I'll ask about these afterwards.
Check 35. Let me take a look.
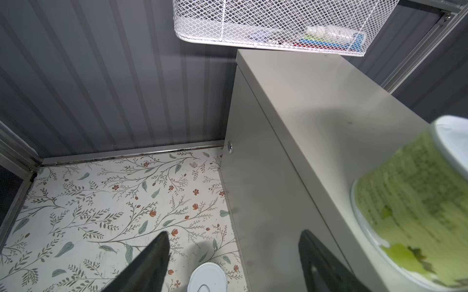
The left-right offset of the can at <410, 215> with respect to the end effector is 9.6 cm right.
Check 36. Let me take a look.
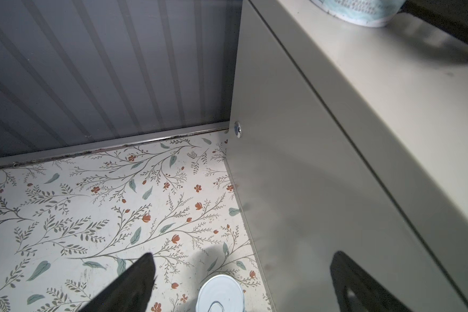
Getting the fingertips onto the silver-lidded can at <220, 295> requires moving 3.2 cm left, 21.4 cm down and 10.0 cm forward.
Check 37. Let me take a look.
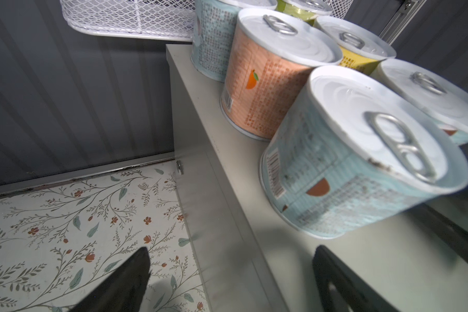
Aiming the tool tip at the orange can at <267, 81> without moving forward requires 2.4 cm right and 7.8 cm up.
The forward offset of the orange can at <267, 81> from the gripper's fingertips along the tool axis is 5.6 cm.
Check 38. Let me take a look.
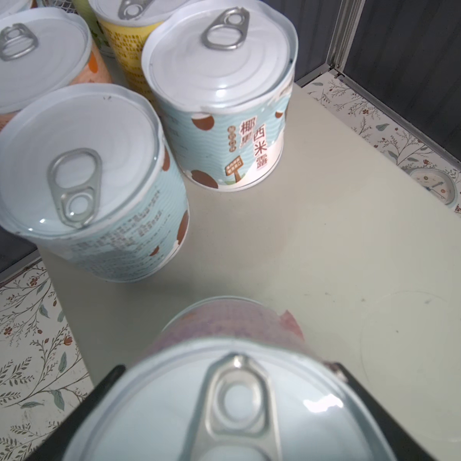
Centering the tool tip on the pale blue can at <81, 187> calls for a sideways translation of 5.6 cm left.
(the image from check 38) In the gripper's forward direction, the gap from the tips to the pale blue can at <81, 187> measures 3.8 cm.
